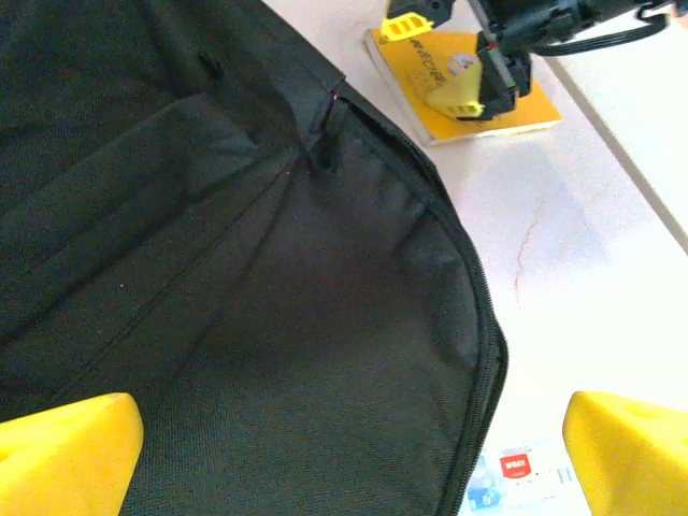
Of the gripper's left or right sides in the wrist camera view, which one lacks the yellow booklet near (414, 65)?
Left

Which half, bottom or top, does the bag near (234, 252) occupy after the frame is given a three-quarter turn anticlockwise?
Top

